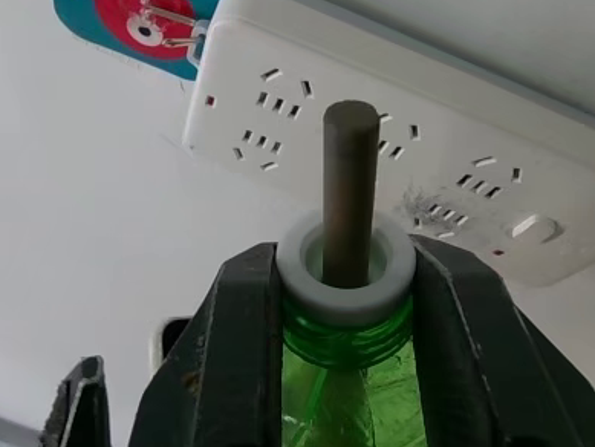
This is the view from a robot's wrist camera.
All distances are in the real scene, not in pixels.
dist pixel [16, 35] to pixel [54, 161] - 10.5 centimeters
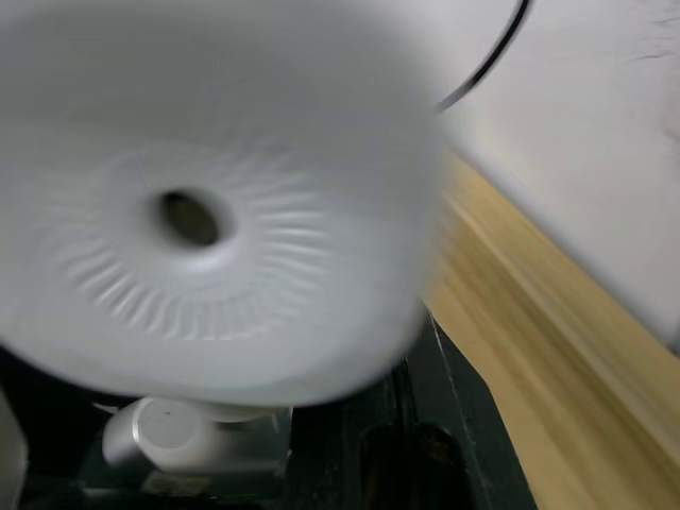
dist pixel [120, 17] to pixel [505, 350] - 33.6 centimeters
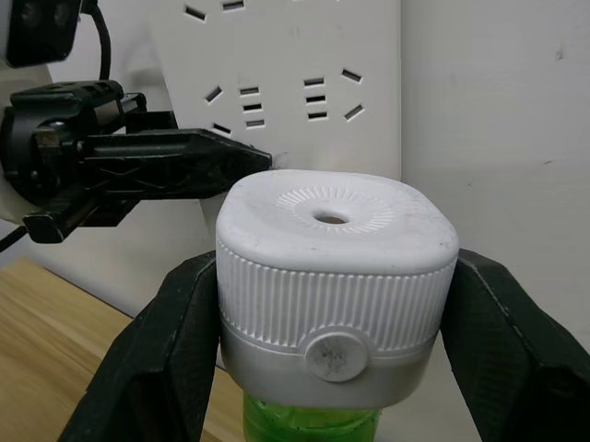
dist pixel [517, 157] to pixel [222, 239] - 13.4 centimeters
